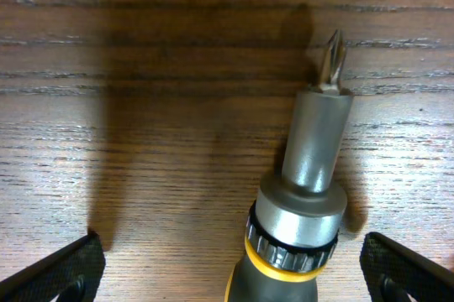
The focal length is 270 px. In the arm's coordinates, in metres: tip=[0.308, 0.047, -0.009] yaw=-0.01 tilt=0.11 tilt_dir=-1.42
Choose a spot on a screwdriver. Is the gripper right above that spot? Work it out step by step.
Screwdriver: at (302, 209)
Where the gripper would land: (231, 247)
Gap right in the image ≈ 0.017 m
Gap up in the image ≈ 0.034 m
Image right, in the arm's axes = (cos(yaw), sin(yaw)) = (cos(-0.01), sin(-0.01)) = (1.000, -0.010)
Image up, in the arm's axes = (-sin(yaw), cos(yaw)) = (0.010, 1.000)
Move = gap right × image right + gap up × image up = 0.017 × (1.000, -0.010) + 0.034 × (0.010, 1.000) = (0.017, 0.034) m
Target = tip + move = (0.308, 0.047) + (0.017, 0.034) = (0.325, 0.081) m
Length of the move = √(0.017² + 0.034²) = 0.038 m
Lined up (within 0.02 m)? 0.038 ≥ 0.02, so no
